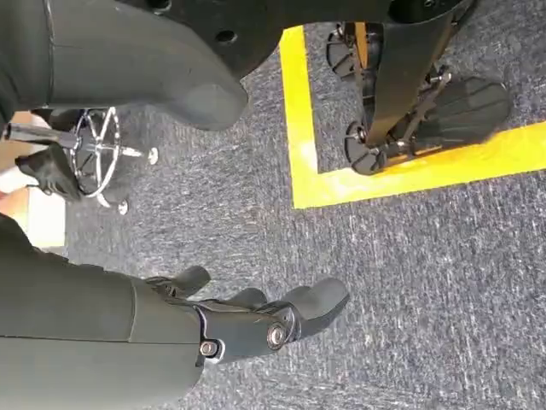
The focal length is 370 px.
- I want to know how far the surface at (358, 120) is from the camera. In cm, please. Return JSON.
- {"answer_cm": 68.1}
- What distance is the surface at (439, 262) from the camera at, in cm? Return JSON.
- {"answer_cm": 58.2}
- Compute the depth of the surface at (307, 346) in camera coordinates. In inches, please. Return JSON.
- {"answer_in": 28.1}
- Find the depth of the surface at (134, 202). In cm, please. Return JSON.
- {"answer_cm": 109.8}
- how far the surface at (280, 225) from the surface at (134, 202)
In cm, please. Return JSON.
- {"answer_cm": 54.9}
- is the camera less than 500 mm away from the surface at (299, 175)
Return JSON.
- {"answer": false}
